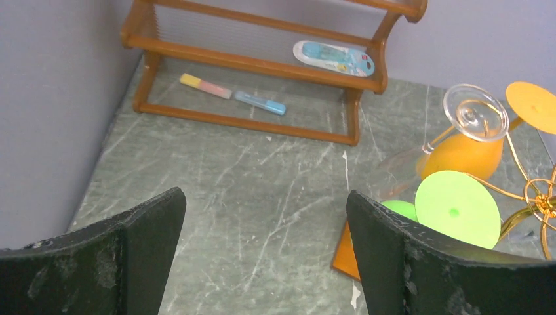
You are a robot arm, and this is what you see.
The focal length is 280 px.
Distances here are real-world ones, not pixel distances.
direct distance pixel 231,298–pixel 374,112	0.55 m
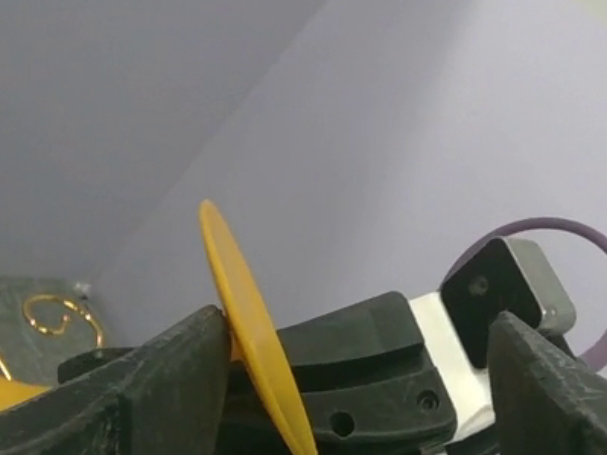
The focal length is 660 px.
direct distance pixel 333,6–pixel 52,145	0.47 m
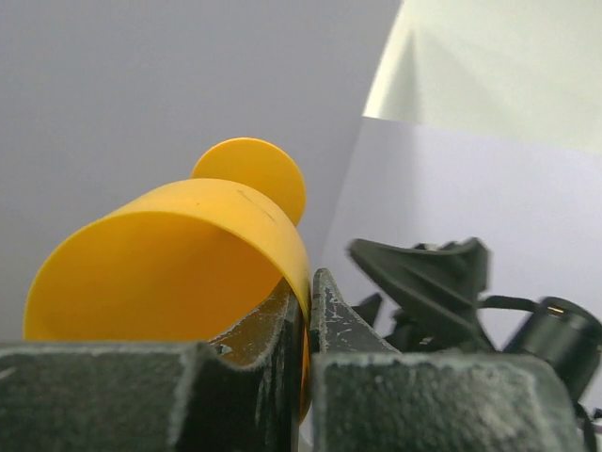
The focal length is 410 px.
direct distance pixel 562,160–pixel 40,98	0.94 m
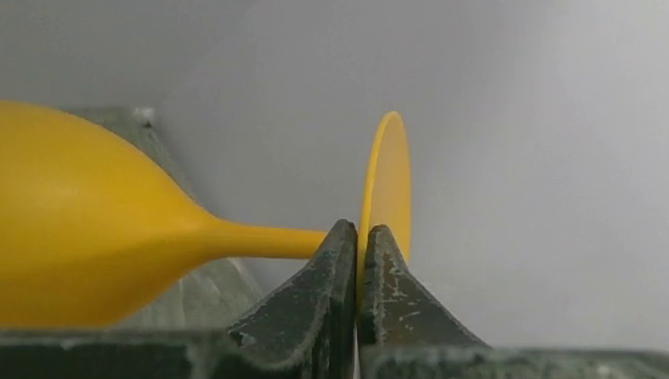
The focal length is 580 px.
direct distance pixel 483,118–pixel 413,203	0.15 m
